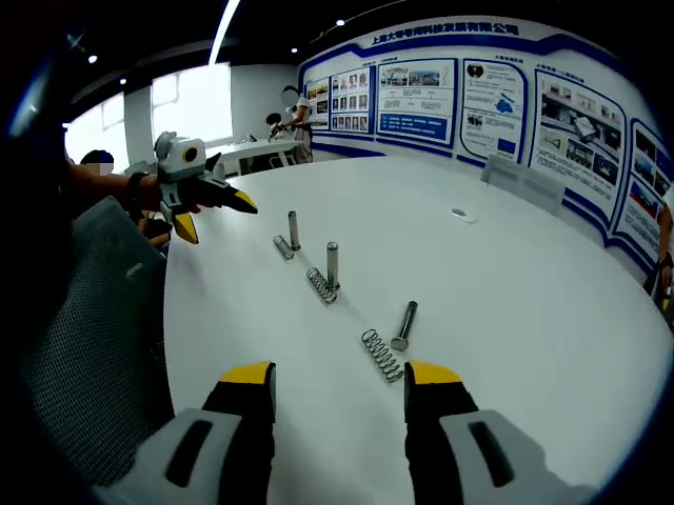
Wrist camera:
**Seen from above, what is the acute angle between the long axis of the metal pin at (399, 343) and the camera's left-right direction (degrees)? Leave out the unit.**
65

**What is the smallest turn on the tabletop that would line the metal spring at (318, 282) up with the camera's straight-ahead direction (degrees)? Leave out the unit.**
30

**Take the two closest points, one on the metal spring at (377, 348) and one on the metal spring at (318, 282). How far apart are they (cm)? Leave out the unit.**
5.4

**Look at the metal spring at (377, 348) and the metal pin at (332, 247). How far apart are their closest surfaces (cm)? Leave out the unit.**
6.7

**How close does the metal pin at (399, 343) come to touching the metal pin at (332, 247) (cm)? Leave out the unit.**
8.2

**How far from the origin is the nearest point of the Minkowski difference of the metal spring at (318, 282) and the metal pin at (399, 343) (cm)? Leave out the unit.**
7.6

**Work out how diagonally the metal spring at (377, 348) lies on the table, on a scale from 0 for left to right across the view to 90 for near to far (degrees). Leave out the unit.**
67

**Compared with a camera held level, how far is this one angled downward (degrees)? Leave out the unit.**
33

